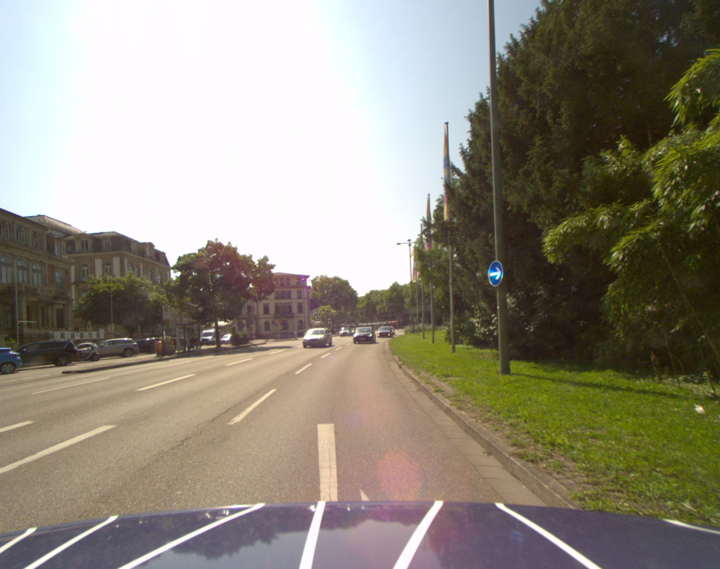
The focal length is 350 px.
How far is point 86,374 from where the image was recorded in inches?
559

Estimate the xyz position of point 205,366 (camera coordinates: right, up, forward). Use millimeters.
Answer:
(-7342, -3843, 15275)

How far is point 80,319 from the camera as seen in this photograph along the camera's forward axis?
165 ft

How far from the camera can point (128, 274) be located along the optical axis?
5277 centimetres

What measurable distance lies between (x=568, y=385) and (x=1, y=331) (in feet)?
121

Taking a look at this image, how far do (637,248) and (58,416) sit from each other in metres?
10.9

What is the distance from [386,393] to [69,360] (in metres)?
23.2

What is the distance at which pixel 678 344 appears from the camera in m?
7.81

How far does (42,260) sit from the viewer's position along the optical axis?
33.0m

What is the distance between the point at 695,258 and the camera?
578 centimetres

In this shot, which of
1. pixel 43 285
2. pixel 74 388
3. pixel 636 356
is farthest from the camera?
pixel 43 285

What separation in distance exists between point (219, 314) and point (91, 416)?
86.1 ft

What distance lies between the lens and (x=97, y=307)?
40332 millimetres

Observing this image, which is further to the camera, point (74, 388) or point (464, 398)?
point (74, 388)

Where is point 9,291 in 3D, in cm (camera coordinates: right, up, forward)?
(-3158, -49, 2793)

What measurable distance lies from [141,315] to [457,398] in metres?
47.6

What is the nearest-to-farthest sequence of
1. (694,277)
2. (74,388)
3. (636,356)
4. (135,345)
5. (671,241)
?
(694,277)
(671,241)
(636,356)
(74,388)
(135,345)

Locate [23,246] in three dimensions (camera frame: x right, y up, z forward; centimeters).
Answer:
(-3232, 369, 3044)

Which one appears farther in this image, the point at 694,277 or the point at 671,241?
the point at 671,241

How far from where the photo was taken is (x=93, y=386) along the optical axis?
1020cm

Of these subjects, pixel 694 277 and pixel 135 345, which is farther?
pixel 135 345

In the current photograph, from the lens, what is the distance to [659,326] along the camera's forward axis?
8.50 m

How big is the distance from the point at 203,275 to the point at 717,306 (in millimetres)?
30130
